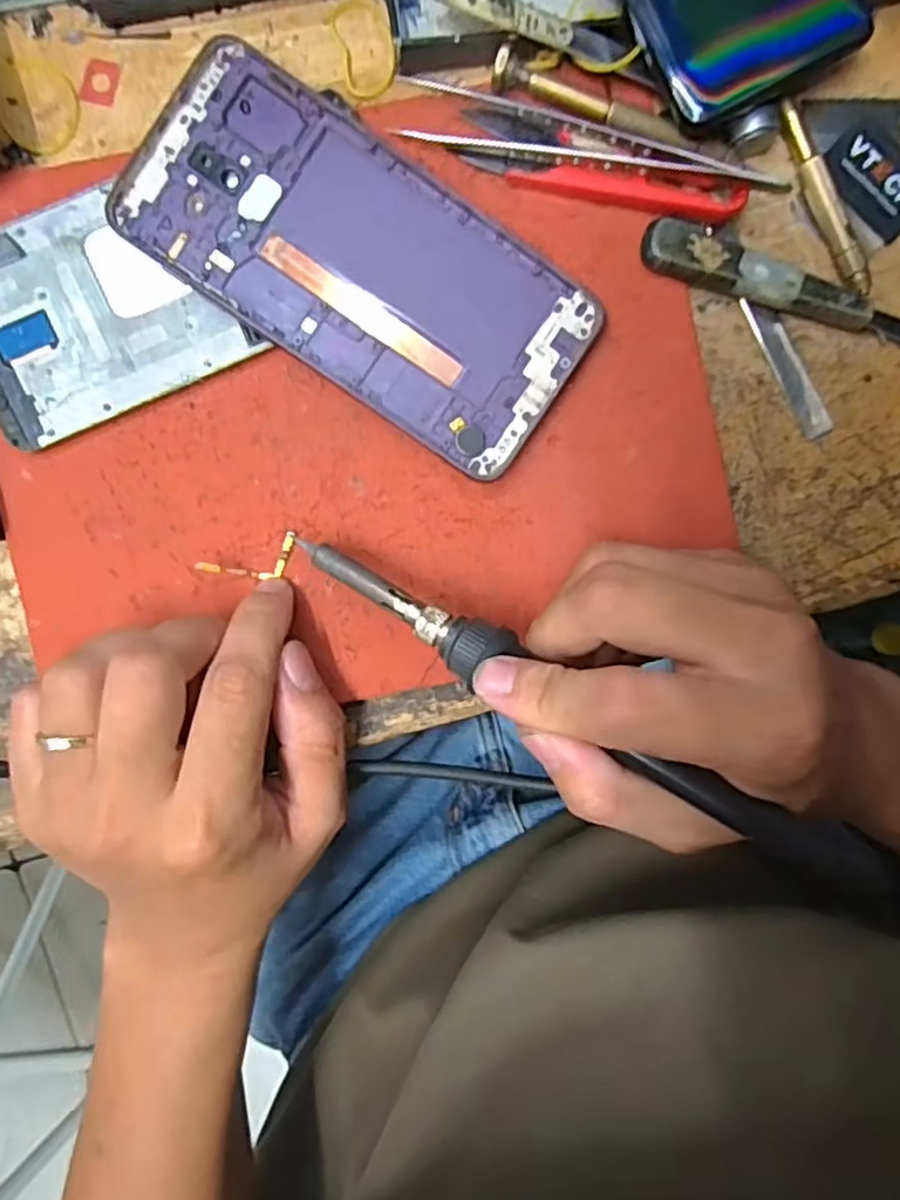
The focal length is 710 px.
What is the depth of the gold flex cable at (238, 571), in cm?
25.2
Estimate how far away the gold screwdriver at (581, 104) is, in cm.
24.1
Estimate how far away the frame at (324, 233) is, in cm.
24.4
